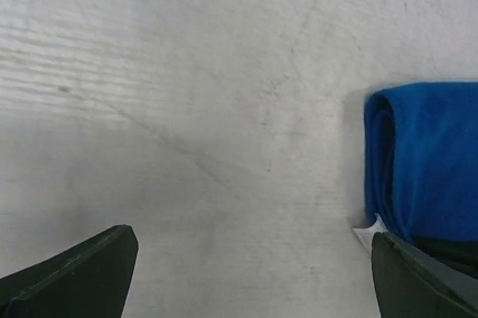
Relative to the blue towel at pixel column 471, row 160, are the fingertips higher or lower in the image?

Lower

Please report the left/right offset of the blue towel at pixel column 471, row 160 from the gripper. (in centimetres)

Right 15.2 centimetres

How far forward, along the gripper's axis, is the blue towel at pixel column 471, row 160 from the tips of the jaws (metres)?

0.138 metres

